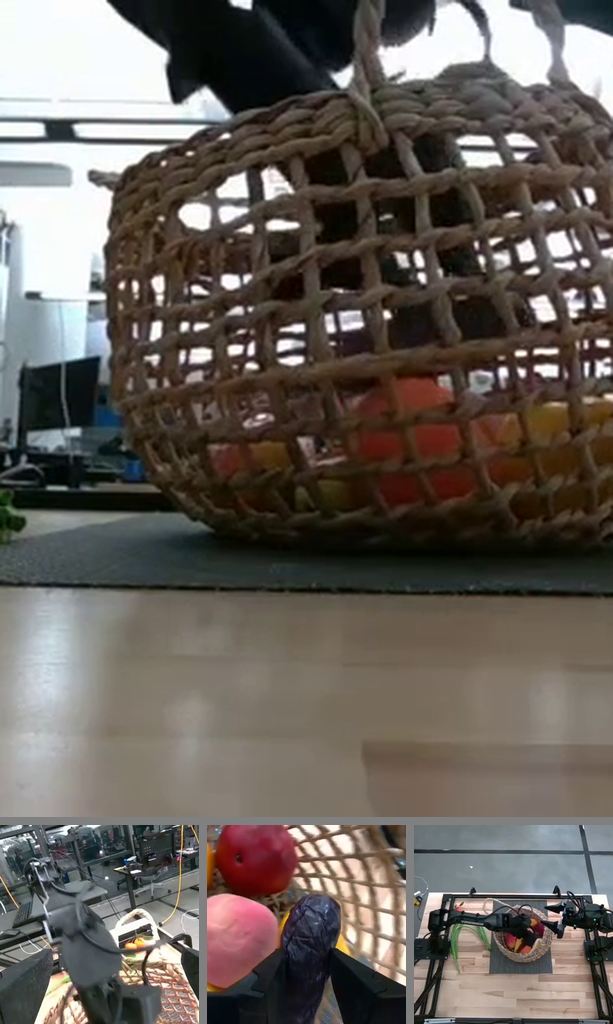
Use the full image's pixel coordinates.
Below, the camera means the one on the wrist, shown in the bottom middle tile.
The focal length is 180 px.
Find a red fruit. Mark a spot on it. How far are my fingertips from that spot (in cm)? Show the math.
Where the fingertips would meet: pixel (310, 957), depth ~ 11.0 cm
Red fruit: pixel (256, 855), depth ~ 14.5 cm
Forward = object depth - fingertip depth = 14.5 - 11.0 = 3.5 cm
Right of the fingertips ~ -4.0 cm
Down from the fingertips ~ -7.6 cm
Total distance = sqrt(forward**2 + right**2 + down**2) = sqrt(3.5**2 + (-4.0)**2 + (-7.6)**2) = 9.3 cm
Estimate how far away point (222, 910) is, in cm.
12.6
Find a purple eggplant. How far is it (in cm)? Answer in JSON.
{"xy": [308, 944], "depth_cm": 9.2}
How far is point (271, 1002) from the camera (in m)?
0.067
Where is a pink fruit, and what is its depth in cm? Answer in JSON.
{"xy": [229, 937], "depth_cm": 12.1}
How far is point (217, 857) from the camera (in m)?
0.156
